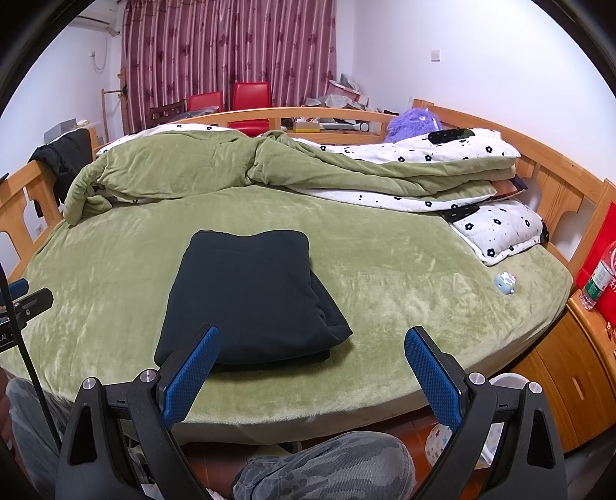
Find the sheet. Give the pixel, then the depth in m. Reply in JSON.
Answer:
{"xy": [384, 300], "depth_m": 0.433}

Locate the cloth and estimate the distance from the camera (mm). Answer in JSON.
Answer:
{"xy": [246, 292], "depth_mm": 365}

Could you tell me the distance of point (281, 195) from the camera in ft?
2.51

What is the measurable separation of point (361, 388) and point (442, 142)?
0.86m

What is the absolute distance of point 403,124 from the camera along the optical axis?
1.08m

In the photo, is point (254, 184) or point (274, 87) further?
point (274, 87)

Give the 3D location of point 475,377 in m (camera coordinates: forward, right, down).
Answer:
(0.067, 0.062, 0.044)

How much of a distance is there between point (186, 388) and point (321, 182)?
0.74 m

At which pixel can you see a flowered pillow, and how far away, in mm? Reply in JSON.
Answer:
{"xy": [501, 229], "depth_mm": 543}

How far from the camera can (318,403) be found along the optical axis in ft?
0.97

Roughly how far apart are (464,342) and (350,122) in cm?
222.4

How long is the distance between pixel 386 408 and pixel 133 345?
1.492 ft

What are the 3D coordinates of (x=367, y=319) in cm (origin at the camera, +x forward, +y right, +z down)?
(40.0, 9.6, 10.0)

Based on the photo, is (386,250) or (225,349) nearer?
(225,349)

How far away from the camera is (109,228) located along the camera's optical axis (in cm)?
61.6

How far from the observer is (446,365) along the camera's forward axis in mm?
77

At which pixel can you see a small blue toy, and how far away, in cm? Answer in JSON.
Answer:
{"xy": [504, 283], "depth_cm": 44.9}

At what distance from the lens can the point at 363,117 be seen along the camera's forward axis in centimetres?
114.4

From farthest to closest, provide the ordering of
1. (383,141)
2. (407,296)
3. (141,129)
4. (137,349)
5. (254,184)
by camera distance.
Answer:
(141,129), (383,141), (254,184), (407,296), (137,349)

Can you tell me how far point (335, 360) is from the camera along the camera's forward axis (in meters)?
0.34

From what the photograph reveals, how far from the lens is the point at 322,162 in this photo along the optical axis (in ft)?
2.60
